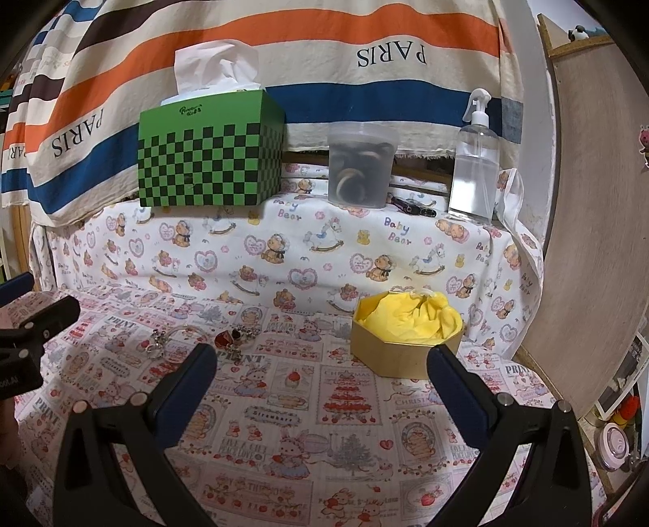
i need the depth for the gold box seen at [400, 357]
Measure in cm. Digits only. 20.9
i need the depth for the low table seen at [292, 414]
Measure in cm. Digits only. 17.8
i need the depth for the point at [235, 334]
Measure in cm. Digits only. 26.5
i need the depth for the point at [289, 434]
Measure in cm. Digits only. 15.9
